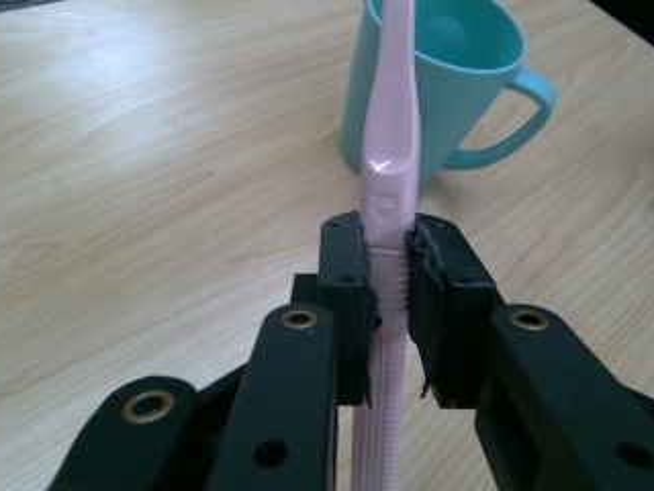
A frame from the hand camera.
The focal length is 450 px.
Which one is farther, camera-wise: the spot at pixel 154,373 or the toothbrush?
spot at pixel 154,373

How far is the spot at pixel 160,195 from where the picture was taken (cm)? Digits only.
25.4

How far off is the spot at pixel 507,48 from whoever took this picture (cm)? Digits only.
24.5

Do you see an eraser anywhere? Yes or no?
No

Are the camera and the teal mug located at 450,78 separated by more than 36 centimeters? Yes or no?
No

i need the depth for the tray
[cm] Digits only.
Not in this picture

